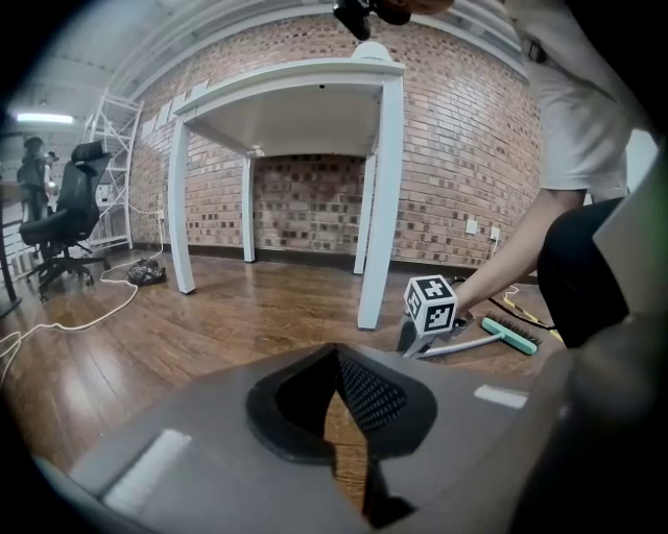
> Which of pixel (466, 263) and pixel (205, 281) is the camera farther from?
Pixel (466, 263)
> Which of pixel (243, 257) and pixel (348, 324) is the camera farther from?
Pixel (243, 257)
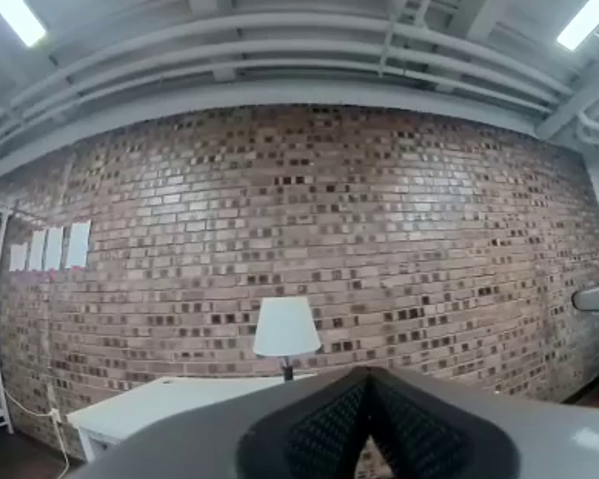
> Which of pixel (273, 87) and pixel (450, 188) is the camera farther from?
Pixel (273, 87)
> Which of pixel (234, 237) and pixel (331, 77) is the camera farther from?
Pixel (331, 77)
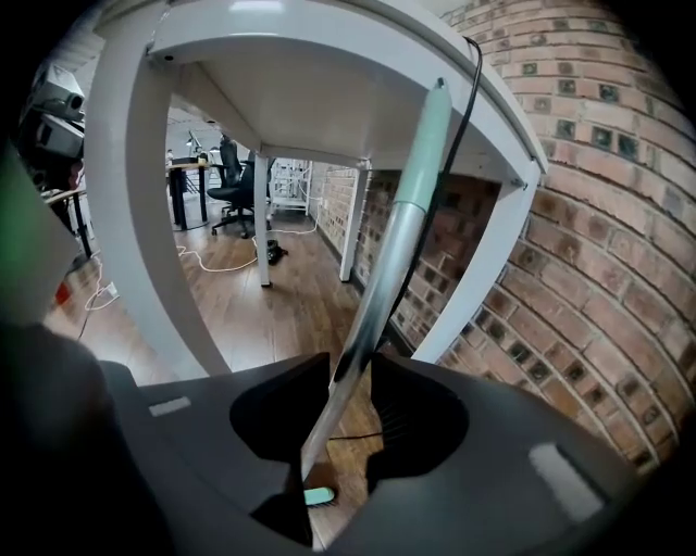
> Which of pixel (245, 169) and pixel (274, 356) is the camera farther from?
Pixel (245, 169)
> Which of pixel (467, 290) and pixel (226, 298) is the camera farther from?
Pixel (226, 298)
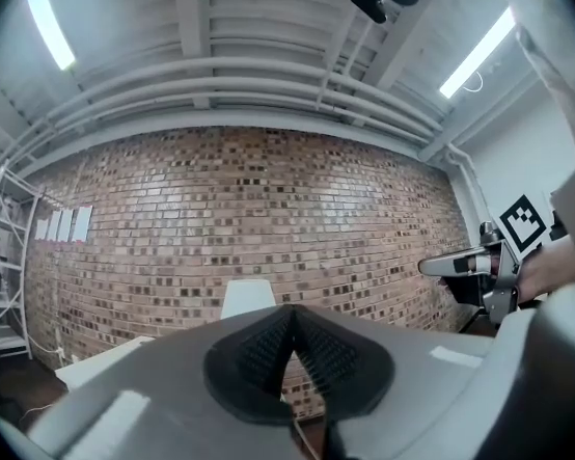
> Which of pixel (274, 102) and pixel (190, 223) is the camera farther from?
Pixel (274, 102)
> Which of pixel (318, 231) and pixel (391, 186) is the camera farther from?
Pixel (391, 186)
